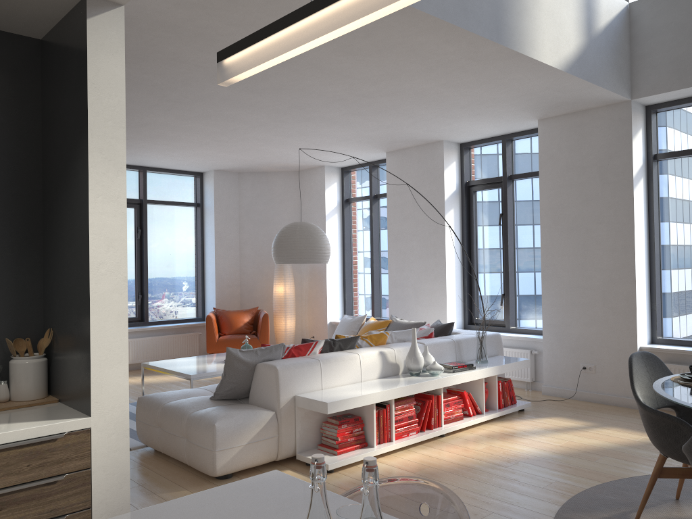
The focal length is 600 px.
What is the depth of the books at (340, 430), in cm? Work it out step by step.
Endpoints: (321, 427), (363, 427)
True size ~ 31.2 cm
Size in pixels = 363 - 321 = 42 px
Distance = focal length * true size / size in pixels = 600 * 31.2 / 42 = 445.7 cm
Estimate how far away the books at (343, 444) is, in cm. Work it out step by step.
Endpoints: (318, 444), (365, 442)
True size ~ 34.5 cm
Size in pixels = sqrt((365 - 318)**2 + (444 - 442)**2) = 47 px
Distance = focal length * true size / size in pixels = 600 * 34.5 / 47 = 440.4 cm
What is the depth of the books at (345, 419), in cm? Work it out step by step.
Endpoints: (327, 421), (361, 417)
True size ~ 25.3 cm
Size in pixels = sqrt((361 - 327)**2 + (421 - 417)**2) = 34 px
Distance = focal length * true size / size in pixels = 600 * 25.3 / 34 = 446.5 cm
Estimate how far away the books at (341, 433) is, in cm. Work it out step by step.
Endpoints: (320, 432), (363, 431)
True size ~ 32.2 cm
Size in pixels = sqrt((363 - 320)**2 + (432 - 431)**2) = 43 px
Distance = focal length * true size / size in pixels = 600 * 32.2 / 43 = 449.3 cm
